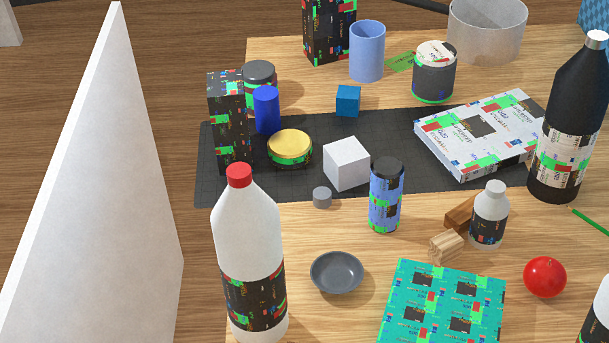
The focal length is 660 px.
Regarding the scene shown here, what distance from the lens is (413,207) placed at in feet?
3.81

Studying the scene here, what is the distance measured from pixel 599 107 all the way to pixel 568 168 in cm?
12.5

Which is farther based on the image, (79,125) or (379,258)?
(79,125)

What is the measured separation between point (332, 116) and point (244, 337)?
55.4 cm

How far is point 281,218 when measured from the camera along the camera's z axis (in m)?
1.15

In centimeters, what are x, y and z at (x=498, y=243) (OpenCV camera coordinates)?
(31.6, 11.7, 108.0)

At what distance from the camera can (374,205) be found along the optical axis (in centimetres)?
108.0

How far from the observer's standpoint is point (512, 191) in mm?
1182

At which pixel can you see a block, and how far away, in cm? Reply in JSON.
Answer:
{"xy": [346, 163], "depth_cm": 115.7}

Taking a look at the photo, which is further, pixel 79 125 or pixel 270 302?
pixel 79 125

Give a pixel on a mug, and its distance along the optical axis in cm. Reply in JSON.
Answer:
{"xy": [366, 51], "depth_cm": 138.4}

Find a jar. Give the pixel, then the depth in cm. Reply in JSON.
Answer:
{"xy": [433, 71], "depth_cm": 131.5}

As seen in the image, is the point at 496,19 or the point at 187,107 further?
the point at 187,107

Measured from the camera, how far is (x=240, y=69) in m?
1.17

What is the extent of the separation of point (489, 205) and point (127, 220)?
0.85 meters

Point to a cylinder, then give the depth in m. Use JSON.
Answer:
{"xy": [321, 197], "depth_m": 1.153}

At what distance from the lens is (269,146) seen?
48.88 inches

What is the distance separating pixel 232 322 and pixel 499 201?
1.454ft

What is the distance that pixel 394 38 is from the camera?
156.7 cm

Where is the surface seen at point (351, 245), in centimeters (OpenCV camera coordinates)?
(7.8, 12.3, 110.3)

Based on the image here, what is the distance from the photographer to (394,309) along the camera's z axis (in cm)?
96.5
